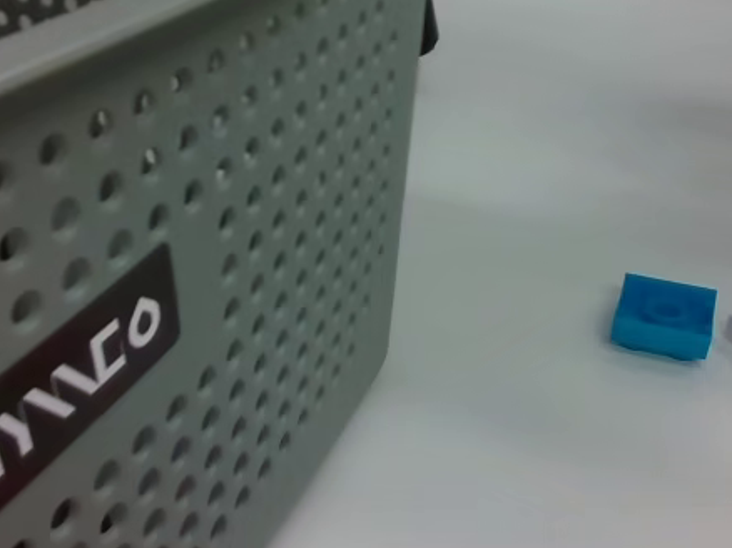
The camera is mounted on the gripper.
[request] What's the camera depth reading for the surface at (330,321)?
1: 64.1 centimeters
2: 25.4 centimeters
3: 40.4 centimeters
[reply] 2: 25.4 centimeters
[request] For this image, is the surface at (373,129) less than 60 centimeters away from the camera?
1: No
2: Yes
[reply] 2: Yes
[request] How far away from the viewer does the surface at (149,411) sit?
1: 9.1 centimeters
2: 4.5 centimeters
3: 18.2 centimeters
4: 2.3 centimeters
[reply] 3: 18.2 centimeters
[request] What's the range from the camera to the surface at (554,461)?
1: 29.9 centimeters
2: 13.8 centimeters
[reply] 1: 29.9 centimeters
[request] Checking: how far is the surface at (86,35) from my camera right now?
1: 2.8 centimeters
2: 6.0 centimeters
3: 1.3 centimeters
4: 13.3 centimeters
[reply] 4: 13.3 centimeters
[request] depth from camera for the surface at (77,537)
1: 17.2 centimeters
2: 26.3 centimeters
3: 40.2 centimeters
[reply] 1: 17.2 centimeters
